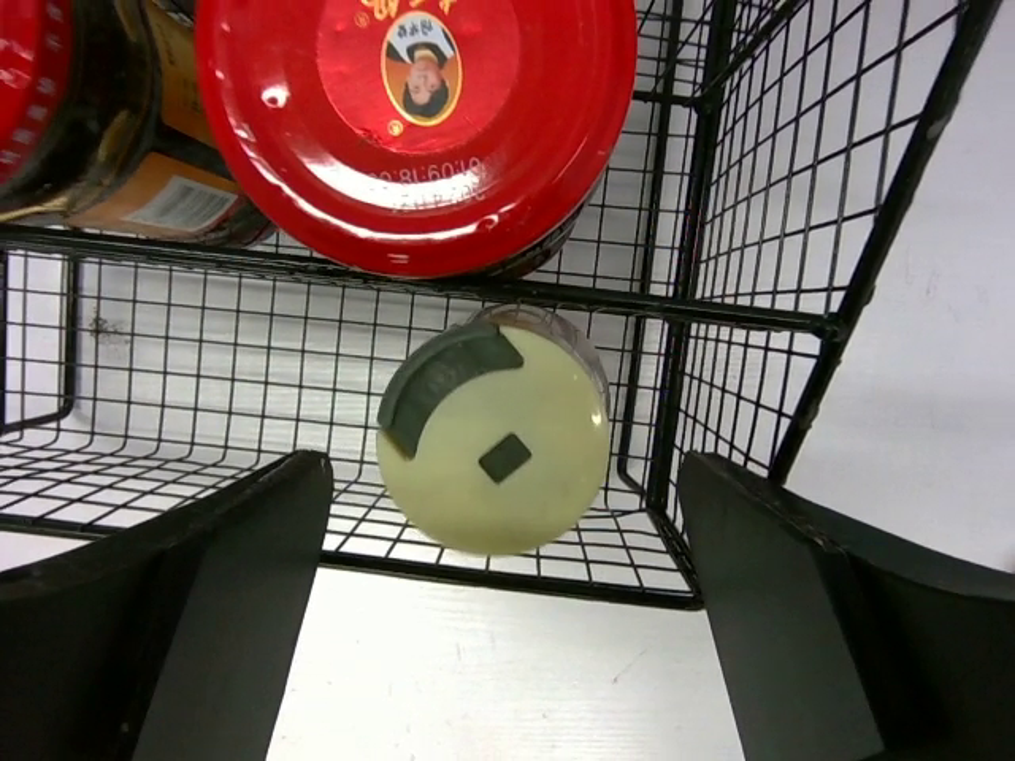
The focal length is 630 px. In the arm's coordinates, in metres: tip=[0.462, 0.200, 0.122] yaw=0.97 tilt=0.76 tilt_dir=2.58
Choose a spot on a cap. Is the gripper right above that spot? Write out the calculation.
Cap: pixel (417, 138)
Where the gripper would land: (502, 465)
Error right in the picture ≈ -0.009 m
Error up in the picture ≈ 0.061 m
Picture right, in the arm's axes = (cos(yaw), sin(yaw)) = (cos(0.97), sin(0.97)) = (0.565, 0.825)
Picture up, in the arm's axes = (-sin(yaw), cos(yaw)) = (-0.825, 0.565)
Move = error right · picture right + error up · picture up = -0.009 · (0.565, 0.825) + 0.061 · (-0.825, 0.565) = (-0.055, 0.027) m
Goal = tip + move = (0.462, 0.200) + (-0.055, 0.027) = (0.407, 0.227) m
Distance to move = √((-0.055)² + 0.027²) = 0.061 m
Lined up (within 0.02 m)? 0.061 ≥ 0.02, so no
